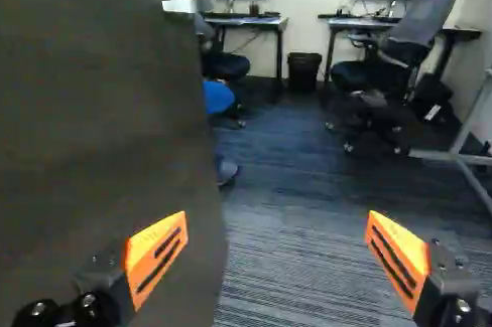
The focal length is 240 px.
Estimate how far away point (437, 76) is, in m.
2.472
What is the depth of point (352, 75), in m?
1.647
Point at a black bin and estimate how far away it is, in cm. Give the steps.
Position in the image: (303, 63)
Opposite edges: (288, 72), (317, 72)
Apparent span = 317 - 288 = 29 px
Actual span ≈ 31.1 cm
Depth = focal length · actual span / apparent span = 240 · 31.1 / 29 = 257.4 cm
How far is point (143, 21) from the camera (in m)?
0.376
